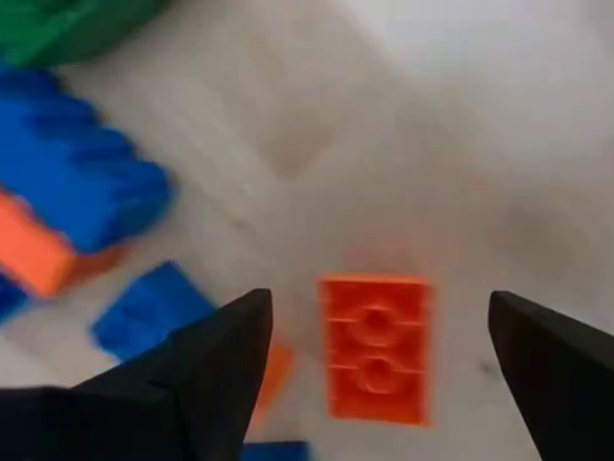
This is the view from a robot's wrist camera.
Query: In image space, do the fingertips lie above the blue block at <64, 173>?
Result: No
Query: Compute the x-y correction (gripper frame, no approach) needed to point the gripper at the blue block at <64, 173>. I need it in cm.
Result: Left by 9.1 centimetres; up by 3.0 centimetres
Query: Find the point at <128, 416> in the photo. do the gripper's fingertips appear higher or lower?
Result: Higher
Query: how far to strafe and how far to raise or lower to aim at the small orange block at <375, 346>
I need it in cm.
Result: Left by 0.3 centimetres; down by 1.8 centimetres
